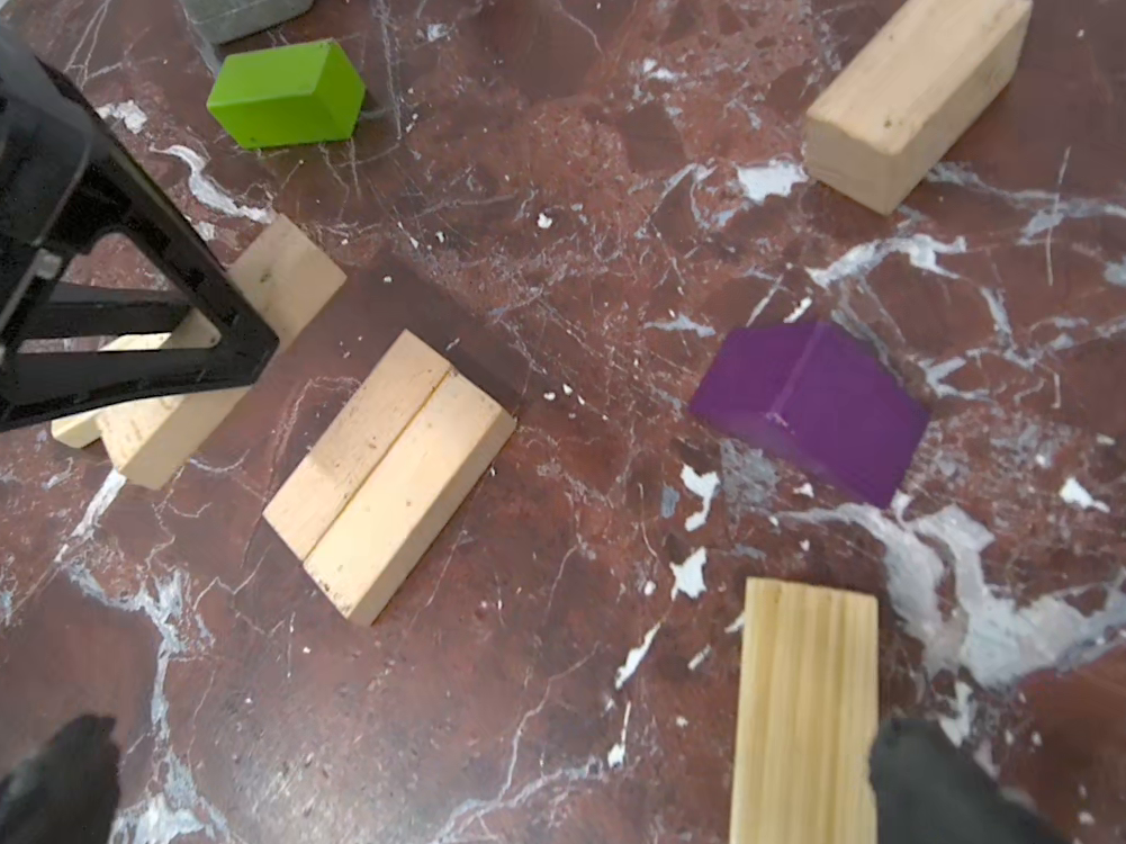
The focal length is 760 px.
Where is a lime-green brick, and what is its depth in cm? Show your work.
Position in the image: (285, 95)
Endpoints: (207, 105), (363, 86)
Apparent span = √((363 − 207)² + (105 − 86)²) = 157 px
Actual span ≈ 7.0 cm
Depth = focal length × actual span / apparent span = 760 × 7.0 / 157 = 33.9 cm
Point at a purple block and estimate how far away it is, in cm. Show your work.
Position in the image: (795, 389)
Endpoints: (787, 460), (847, 334)
Apparent span = √((847 − 787)² + (460 − 334)²) = 140 px
Actual span ≈ 3.4 cm
Depth = focal length × actual span / apparent span = 760 × 3.4 / 140 = 18.5 cm
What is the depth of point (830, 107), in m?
0.22
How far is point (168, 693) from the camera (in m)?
0.25
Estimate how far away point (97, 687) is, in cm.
26.4
